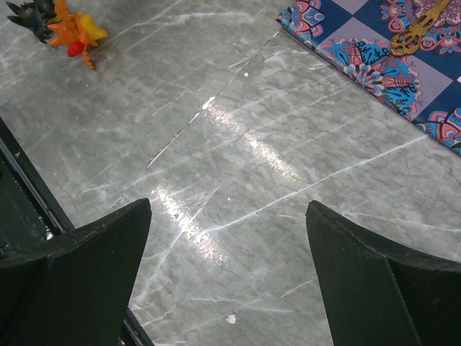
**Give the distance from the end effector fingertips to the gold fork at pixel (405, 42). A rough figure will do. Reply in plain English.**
Right now, the gold fork at pixel (405, 42) is 0.25 metres from the gripper tips.

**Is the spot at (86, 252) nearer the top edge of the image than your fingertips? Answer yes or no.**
No.

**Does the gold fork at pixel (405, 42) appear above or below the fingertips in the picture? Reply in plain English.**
In the picture, the gold fork at pixel (405, 42) is above the fingertips.

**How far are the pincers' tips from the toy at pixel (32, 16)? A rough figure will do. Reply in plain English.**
Measured from the fingertips, the toy at pixel (32, 16) is 0.42 metres away.

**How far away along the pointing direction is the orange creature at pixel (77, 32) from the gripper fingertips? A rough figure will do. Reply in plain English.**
Counting only the direction the gripper points, the orange creature at pixel (77, 32) is ahead of the jaw tips by 0.26 metres.

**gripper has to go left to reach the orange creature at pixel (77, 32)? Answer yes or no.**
Yes.

